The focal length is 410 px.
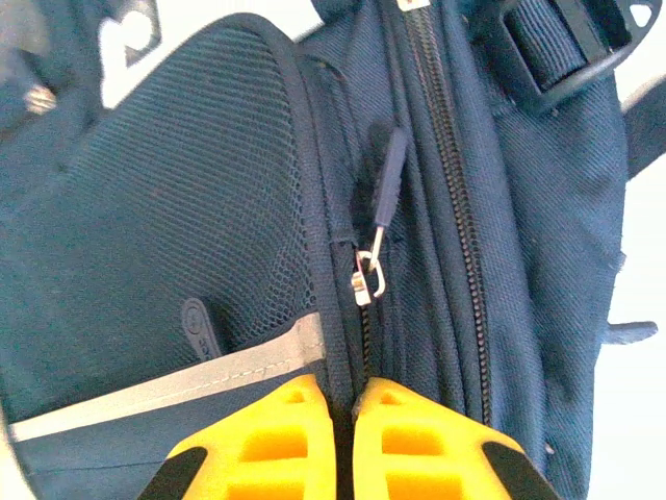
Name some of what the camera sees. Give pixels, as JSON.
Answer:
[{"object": "slider", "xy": [362, 281]}]

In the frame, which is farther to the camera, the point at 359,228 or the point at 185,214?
the point at 185,214

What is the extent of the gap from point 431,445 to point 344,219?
48 mm

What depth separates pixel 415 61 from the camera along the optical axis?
0.351 ft

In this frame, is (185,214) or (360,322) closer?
(360,322)

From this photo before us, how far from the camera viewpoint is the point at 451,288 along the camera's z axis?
0.103m

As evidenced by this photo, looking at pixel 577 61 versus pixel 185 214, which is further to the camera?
pixel 185 214

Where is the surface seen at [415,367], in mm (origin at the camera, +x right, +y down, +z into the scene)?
(21, 30, 106)

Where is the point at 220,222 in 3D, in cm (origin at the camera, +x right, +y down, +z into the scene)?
(-3.4, -0.8, 11.8)

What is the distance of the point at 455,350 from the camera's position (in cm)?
10.3

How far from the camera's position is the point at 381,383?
85mm

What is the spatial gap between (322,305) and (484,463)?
42mm

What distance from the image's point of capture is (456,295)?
10.2cm

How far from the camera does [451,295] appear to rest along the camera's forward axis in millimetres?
103

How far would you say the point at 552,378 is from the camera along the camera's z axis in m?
0.114

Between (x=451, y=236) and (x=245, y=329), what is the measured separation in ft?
0.202

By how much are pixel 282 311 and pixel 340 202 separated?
0.103 feet

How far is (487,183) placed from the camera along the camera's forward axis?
0.341ft
